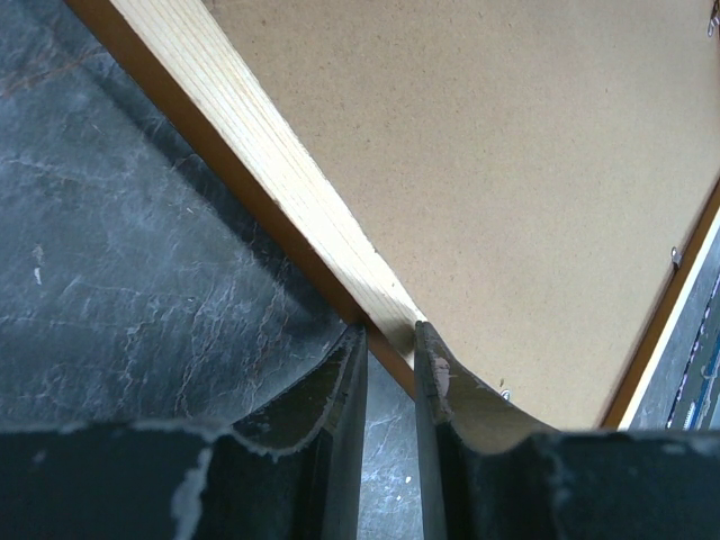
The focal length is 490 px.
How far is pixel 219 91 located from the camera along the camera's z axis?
102mm

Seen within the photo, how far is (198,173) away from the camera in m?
0.122

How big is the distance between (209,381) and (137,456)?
0.102m

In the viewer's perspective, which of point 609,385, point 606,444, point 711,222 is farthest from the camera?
point 711,222

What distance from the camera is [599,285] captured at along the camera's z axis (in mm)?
249

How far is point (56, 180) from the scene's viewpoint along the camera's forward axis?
10.4 cm

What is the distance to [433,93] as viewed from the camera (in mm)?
156

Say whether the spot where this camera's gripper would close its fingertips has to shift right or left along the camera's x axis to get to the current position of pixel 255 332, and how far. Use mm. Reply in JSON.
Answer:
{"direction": "left", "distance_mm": 38}

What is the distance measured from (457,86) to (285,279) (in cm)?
8.7

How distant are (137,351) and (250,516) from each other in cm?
9.0

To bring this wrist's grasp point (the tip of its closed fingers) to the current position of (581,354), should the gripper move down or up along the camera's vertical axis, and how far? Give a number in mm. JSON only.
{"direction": "down", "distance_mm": 25}

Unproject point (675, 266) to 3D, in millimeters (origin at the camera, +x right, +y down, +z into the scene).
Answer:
(216, -3, 316)

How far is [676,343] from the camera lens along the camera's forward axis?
372mm

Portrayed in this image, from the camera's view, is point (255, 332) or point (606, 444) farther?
point (255, 332)

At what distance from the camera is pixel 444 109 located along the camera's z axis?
160 mm

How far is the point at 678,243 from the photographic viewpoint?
0.316 meters

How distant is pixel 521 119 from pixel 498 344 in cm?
9.1

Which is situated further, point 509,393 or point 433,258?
point 509,393

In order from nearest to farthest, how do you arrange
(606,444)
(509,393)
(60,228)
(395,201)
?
(606,444)
(60,228)
(395,201)
(509,393)

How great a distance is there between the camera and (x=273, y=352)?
14.2 centimetres

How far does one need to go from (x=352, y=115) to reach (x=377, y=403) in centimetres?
9.7

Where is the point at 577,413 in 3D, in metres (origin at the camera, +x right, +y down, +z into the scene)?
(0.117, 0.077, 0.252)

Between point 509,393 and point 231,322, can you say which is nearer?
point 231,322

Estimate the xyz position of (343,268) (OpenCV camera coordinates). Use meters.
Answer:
(-0.004, 0.000, 0.128)

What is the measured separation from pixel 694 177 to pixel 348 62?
29.8cm

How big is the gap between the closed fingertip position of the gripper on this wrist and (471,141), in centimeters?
7.6

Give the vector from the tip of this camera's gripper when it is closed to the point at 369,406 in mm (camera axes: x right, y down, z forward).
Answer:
(-5, 29, 21)
